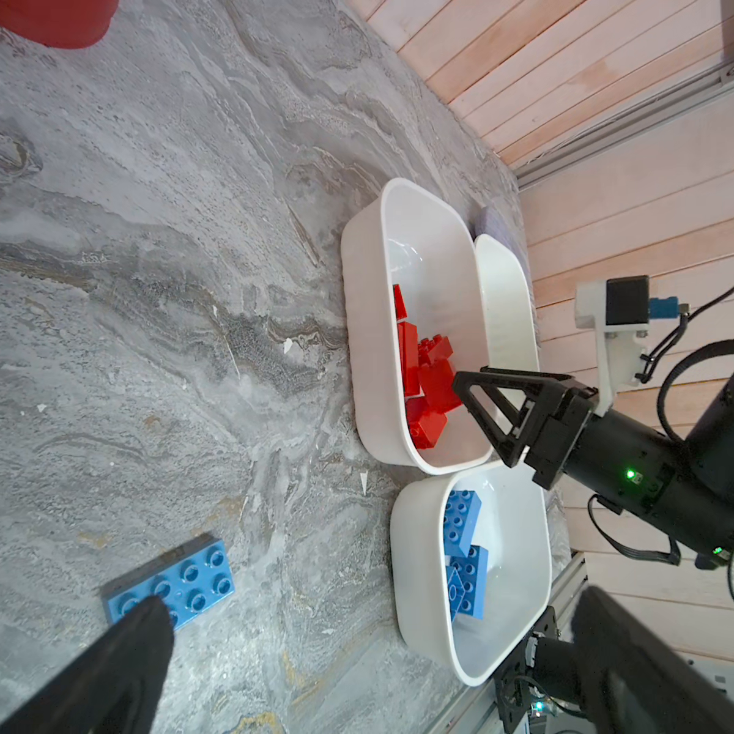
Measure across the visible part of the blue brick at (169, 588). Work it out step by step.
True size ≈ 3.2 cm
Edge pixels: (159, 570), (188, 621)
Size in pixels = √((188 - 159)² + (621 - 570)²) = 59 px
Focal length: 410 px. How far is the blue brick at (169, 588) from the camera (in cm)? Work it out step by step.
Distance = focal length · true size / size in pixels = 410 · 3.2 / 59 = 22.2 cm
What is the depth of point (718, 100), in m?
0.670
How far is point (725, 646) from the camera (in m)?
0.682
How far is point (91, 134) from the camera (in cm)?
23.7
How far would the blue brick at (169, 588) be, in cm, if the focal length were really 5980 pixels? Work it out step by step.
Distance = focal length · true size / size in pixels = 5980 · 3.2 / 59 = 324.3 cm
